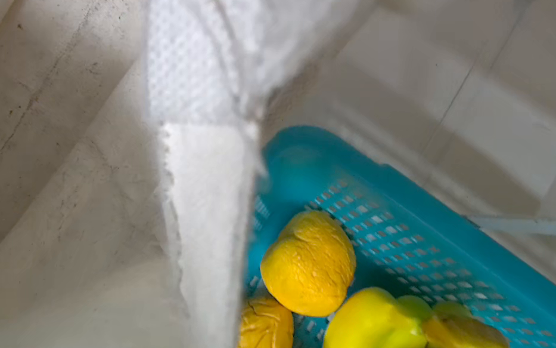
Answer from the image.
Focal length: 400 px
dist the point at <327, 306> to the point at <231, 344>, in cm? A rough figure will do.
21 cm
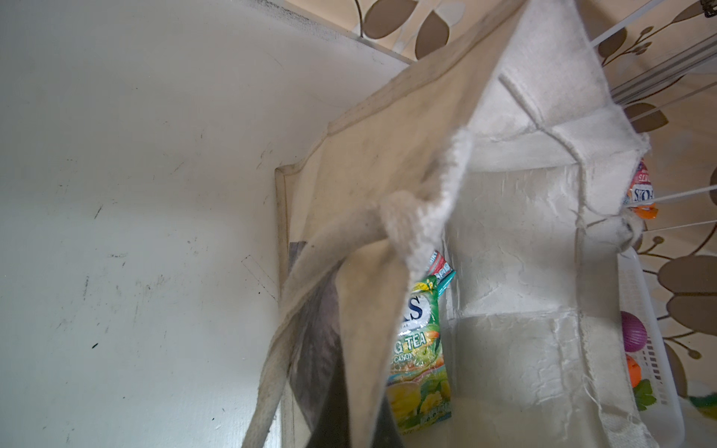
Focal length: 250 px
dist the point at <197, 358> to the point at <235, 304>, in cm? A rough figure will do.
6 cm
